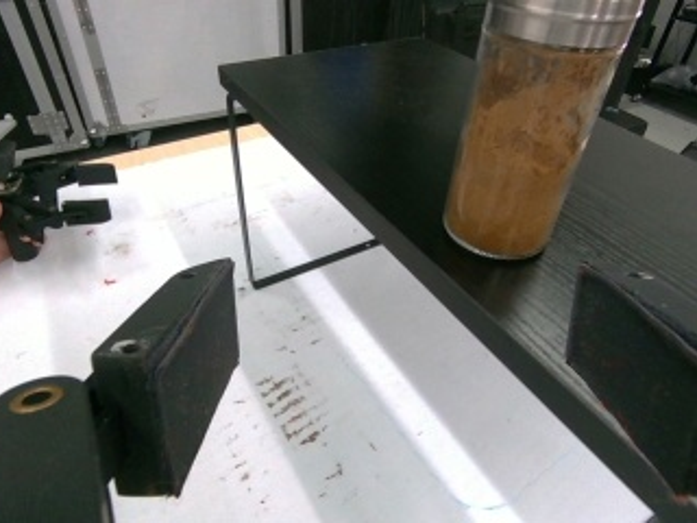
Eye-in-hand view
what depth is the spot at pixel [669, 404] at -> 7.0 centimetres
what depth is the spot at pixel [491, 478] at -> 34.4 centimetres
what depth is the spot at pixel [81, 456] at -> 5.2 centimetres
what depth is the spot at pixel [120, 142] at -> 197.8 centimetres
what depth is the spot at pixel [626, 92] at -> 268.4 centimetres
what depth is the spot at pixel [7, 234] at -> 48.1 centimetres
